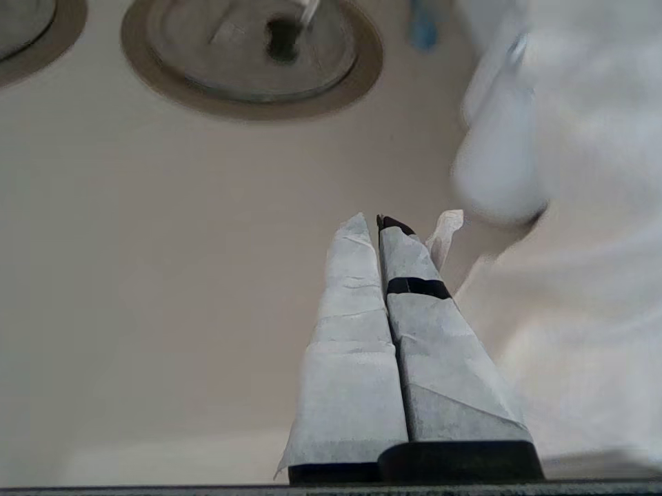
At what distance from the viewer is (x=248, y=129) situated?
1.481ft

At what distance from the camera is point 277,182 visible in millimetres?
417

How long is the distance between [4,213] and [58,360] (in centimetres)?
14.3

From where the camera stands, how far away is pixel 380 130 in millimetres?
474

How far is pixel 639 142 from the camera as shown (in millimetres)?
288

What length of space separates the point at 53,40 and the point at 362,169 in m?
0.371

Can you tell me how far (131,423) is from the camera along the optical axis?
289mm

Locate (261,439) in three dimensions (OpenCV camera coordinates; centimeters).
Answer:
(-4.6, 12.6, 29.3)

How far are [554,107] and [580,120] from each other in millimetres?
21

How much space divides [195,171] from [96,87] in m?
0.156

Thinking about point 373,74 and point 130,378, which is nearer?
point 130,378

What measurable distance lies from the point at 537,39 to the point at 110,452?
42.3cm

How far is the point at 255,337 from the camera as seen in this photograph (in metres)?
0.332

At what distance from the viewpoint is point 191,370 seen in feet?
1.023

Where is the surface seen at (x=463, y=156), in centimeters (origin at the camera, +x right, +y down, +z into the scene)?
(12.8, -8.8, 42.6)

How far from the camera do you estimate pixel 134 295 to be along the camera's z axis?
0.336 meters

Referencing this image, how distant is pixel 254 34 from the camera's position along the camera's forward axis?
0.534 m

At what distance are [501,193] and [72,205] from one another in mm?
370

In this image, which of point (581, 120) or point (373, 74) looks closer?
point (581, 120)

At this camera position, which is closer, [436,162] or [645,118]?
[645,118]

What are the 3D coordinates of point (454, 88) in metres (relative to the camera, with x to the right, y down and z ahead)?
(0.149, -0.193, 0.533)
